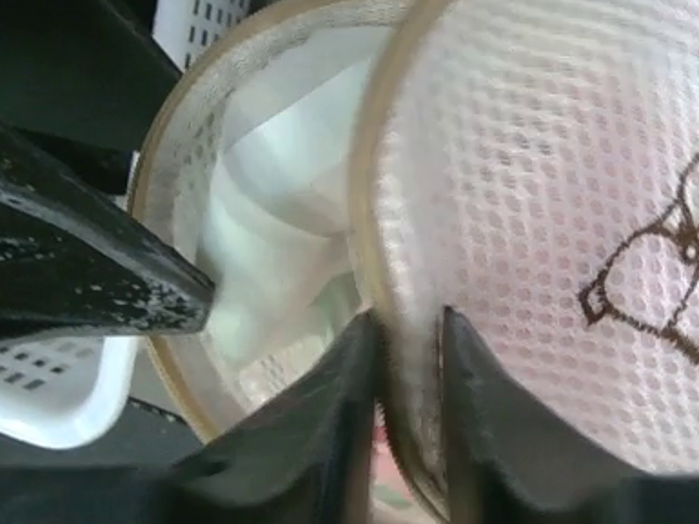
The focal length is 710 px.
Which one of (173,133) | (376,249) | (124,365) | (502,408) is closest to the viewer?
(502,408)

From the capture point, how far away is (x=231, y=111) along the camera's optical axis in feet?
0.50

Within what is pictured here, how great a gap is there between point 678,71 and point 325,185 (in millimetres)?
79

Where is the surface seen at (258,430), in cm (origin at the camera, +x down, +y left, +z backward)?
(2.0, 1.1, -8.8)

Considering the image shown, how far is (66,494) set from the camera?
0.04 metres

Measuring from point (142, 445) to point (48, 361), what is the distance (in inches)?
3.84

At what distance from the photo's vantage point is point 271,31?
15.2 cm

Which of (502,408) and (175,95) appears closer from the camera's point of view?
(502,408)

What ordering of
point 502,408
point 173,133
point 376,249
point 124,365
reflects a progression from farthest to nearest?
point 124,365 → point 173,133 → point 376,249 → point 502,408

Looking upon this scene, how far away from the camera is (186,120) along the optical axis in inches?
6.19

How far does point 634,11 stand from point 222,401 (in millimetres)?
127

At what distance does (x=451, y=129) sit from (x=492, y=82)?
0.01 meters

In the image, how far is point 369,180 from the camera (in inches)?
5.46

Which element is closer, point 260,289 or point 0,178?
point 0,178

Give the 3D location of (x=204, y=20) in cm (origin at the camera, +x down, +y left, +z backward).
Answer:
(-9.4, 5.6, -27.9)

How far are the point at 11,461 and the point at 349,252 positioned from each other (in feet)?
1.23

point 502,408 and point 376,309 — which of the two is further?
point 376,309

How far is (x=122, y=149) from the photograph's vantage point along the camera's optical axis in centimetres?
18.5

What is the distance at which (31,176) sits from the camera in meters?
0.12

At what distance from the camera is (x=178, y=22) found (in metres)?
0.24

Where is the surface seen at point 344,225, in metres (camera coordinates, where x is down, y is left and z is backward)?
(-0.007, 0.001, -0.145)

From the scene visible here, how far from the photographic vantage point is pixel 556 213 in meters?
0.14
